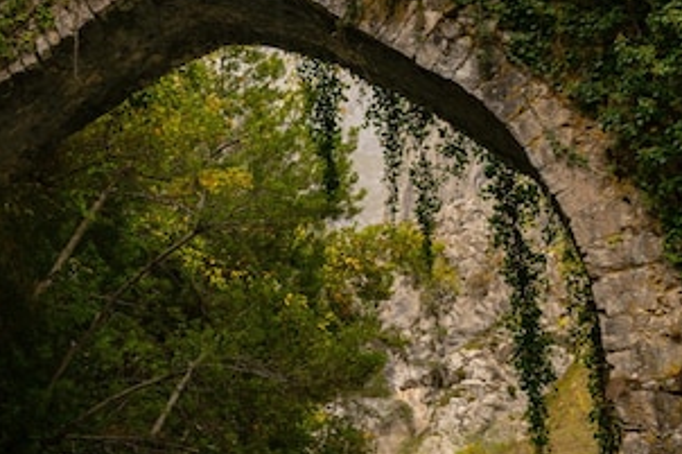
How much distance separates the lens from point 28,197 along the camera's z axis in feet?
31.1

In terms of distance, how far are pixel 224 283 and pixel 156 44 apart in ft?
13.7

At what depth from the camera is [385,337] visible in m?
12.4

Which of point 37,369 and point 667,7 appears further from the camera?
point 37,369

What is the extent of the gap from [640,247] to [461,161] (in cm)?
244

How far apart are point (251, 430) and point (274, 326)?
3.49 feet

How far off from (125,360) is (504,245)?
3599 millimetres

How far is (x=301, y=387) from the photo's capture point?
10.3m

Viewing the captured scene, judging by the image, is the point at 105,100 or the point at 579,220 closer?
the point at 579,220

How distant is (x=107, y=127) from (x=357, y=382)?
347 cm

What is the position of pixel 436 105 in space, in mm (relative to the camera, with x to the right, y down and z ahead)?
(666, -855, 7833)

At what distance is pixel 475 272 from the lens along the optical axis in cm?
4530

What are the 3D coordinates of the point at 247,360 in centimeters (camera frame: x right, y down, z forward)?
(-85, 121, 989)

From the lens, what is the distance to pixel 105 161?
981cm

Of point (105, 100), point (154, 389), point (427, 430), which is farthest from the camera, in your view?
point (427, 430)

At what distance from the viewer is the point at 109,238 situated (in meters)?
10.9

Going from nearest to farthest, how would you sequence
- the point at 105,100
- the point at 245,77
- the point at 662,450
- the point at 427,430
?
1. the point at 662,450
2. the point at 105,100
3. the point at 245,77
4. the point at 427,430

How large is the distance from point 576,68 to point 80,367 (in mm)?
5010

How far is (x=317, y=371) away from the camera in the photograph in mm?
10449

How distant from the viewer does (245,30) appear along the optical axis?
8.24 meters

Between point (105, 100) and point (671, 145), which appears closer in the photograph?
point (671, 145)

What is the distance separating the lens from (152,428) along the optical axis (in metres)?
9.38

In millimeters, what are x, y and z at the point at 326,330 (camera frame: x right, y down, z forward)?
(-173, 1182, 12498)
